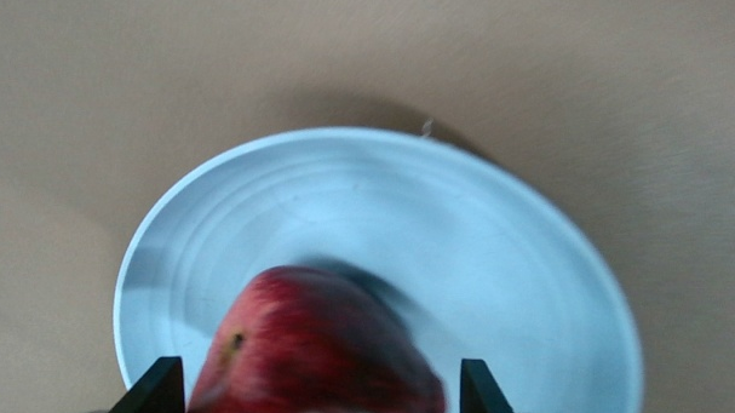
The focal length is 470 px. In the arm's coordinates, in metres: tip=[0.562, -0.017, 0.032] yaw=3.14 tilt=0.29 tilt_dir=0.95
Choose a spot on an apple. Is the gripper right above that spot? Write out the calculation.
Apple: pixel (316, 397)
Going straight down, the gripper lands at: (321, 386)
Offset right in the picture ≈ 0.005 m
Offset up in the picture ≈ 0.017 m, ignoring height (the point only appears below the landing spot because of the viewpoint)
Picture right, in the arm's axes = (cos(yaw), sin(yaw)) = (cos(3.14), sin(3.14)) = (-1.000, 0.002)
Picture up, in the arm's axes = (-sin(yaw), cos(yaw)) = (-0.002, -1.000)
Move = offset right × picture right + offset up × picture up = 0.005 × (-1.000, 0.002) + 0.017 × (-0.002, -1.000) = (-0.005, -0.017) m
New position = tip + move = (0.562, -0.017) + (-0.005, -0.017) = (0.557, -0.034) m
Distance to move = √((-0.005)² + (-0.017)²) = 0.018 m
Lined up (within 0.02 m)? 0.018 < 0.02, so yes
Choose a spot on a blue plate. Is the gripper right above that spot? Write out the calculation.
Blue plate: pixel (491, 276)
Going straight down, the gripper lands at: (321, 386)
Offset right in the picture ≈ 0.059 m
Offset up in the picture ≈ 0.030 m
Picture right, in the arm's axes = (cos(yaw), sin(yaw)) = (cos(3.14), sin(3.14)) = (-1.000, 0.002)
Picture up, in the arm's axes = (-sin(yaw), cos(yaw)) = (-0.002, -1.000)
Move = offset right × picture right + offset up × picture up = 0.059 × (-1.000, 0.002) + 0.030 × (-0.002, -1.000) = (-0.059, -0.030) m
New position = tip + move = (0.562, -0.017) + (-0.059, -0.030) = (0.503, -0.047) m
Distance to move = √((-0.059)² + (-0.030)²) = 0.066 m
Lined up (within 0.02 m)? 0.066 ≥ 0.02, so no
